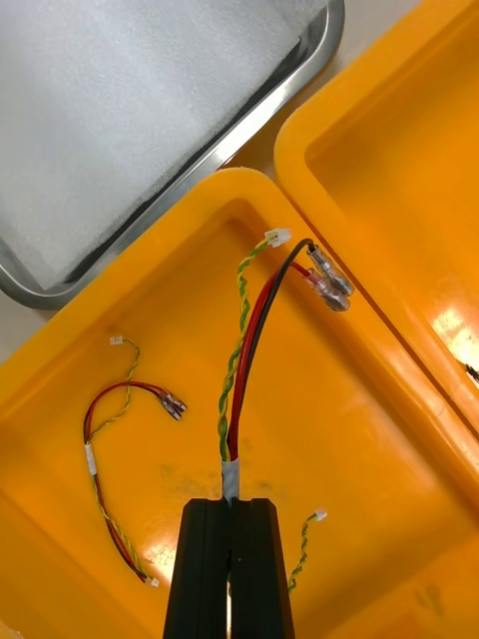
more distant of the point at column 56, row 405 / the point at column 247, row 95: The point at column 56, row 405.
more distant of the point at column 394, row 468 / the point at column 417, row 151: The point at column 394, row 468.
more distant of the yellow bin seen at column 400, row 480 / the point at column 71, row 196: The yellow bin seen at column 400, row 480.
3D distance between the yellow bin seen at column 400, row 480 and the point at column 417, row 151: 23.3 cm.
measured depth of the point at column 218, row 295: 26.7 cm.
